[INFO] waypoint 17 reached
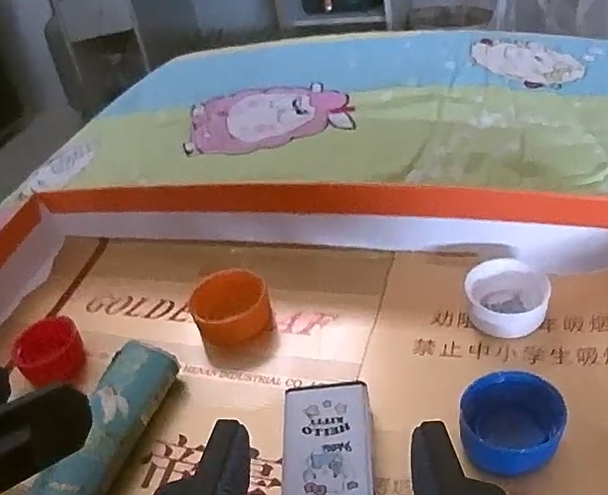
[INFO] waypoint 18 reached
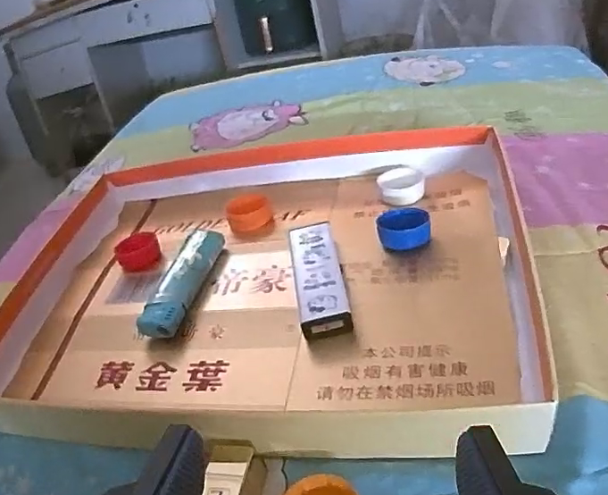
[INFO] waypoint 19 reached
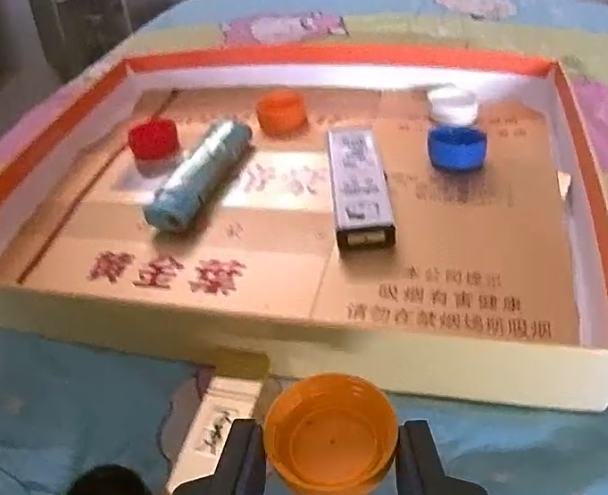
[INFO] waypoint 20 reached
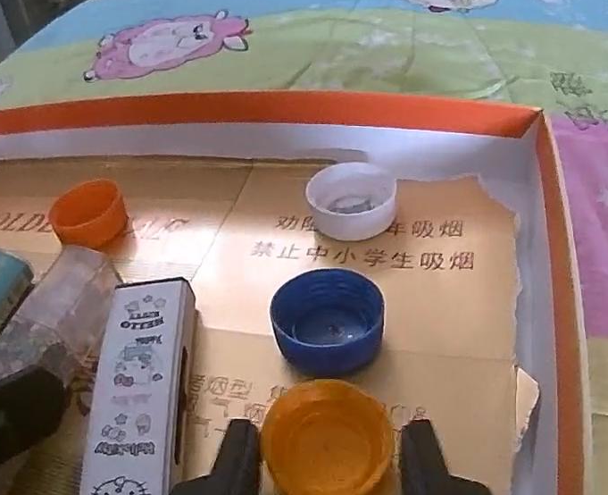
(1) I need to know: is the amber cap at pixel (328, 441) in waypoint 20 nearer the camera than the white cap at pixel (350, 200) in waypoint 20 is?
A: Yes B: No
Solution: A
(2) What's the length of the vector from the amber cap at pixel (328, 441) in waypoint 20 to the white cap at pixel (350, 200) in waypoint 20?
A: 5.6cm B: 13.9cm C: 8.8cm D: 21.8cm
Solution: C
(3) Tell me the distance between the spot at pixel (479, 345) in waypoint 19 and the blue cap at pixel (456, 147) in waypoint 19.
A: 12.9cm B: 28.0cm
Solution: A
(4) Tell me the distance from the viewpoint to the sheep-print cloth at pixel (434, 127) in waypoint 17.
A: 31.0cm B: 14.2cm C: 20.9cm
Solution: A
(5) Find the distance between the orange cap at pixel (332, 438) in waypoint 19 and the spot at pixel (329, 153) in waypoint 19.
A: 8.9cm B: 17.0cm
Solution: B
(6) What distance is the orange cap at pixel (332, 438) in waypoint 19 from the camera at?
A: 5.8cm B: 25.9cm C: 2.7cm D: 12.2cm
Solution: D
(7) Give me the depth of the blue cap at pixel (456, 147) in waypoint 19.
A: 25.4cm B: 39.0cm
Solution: A
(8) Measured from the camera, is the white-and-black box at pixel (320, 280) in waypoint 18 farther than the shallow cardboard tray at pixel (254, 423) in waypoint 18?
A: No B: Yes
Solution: B
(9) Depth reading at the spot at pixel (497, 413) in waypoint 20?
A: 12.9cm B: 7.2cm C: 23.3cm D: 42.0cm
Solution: A
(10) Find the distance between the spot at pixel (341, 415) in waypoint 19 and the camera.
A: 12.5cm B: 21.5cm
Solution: A
